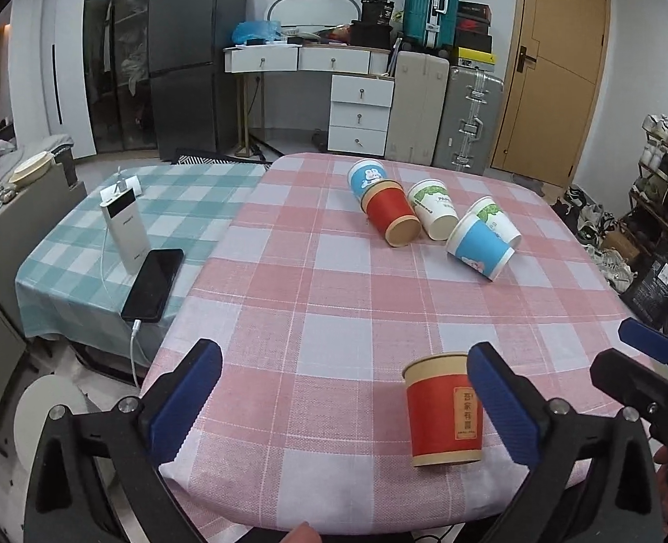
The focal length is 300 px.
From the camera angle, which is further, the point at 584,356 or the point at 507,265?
the point at 507,265

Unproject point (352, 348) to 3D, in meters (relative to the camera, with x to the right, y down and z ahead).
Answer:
(0.018, 0.078, 0.289)

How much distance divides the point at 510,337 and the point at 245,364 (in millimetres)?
298

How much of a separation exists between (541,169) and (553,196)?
35.1 centimetres

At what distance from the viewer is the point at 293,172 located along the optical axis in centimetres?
59.0

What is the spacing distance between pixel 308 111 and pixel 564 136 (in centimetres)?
223.0

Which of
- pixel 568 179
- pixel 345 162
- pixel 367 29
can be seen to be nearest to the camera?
pixel 345 162

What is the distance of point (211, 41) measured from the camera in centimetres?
122.1

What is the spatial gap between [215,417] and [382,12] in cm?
181.1

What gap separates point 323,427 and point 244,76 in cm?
209.8

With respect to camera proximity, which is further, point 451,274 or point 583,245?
point 583,245

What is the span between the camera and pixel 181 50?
1.237 meters

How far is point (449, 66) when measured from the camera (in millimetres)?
1277

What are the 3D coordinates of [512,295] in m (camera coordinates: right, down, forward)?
(0.246, 0.036, 0.354)

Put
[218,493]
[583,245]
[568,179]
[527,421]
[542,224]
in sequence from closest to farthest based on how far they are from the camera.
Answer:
1. [527,421]
2. [218,493]
3. [542,224]
4. [583,245]
5. [568,179]

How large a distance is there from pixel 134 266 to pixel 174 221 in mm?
166

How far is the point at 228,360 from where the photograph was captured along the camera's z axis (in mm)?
269

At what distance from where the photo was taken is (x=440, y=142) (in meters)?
1.563

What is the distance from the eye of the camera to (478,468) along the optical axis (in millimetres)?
192

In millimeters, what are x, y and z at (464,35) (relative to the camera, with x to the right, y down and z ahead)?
(765, -1386, 1197)

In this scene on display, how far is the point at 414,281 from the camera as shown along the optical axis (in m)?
0.367

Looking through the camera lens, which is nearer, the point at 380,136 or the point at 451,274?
the point at 451,274

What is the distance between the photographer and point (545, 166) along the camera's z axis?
6.620ft
